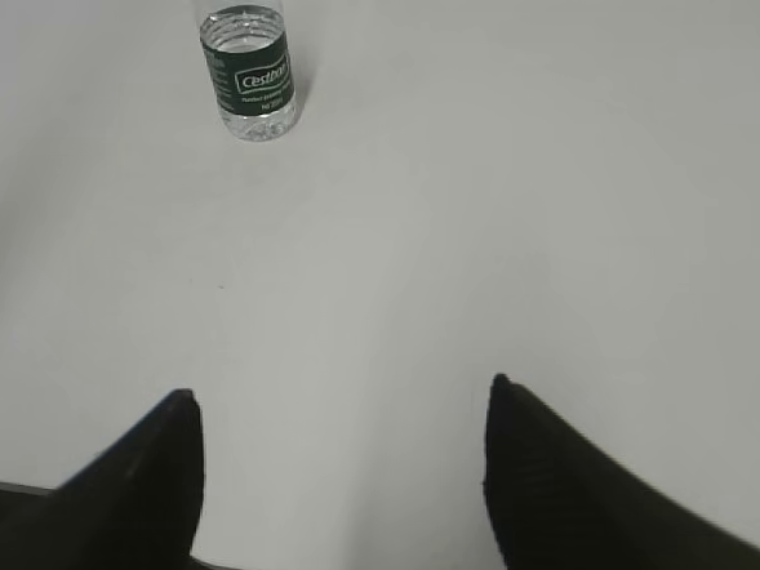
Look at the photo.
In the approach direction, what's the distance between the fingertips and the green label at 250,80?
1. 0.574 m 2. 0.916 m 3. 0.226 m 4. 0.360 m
4. 0.360 m
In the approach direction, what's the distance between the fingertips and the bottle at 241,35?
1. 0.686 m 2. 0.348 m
2. 0.348 m
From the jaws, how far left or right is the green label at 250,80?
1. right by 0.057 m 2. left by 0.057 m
2. left by 0.057 m
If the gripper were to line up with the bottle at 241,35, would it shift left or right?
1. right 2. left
2. left
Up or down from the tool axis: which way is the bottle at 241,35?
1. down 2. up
2. up
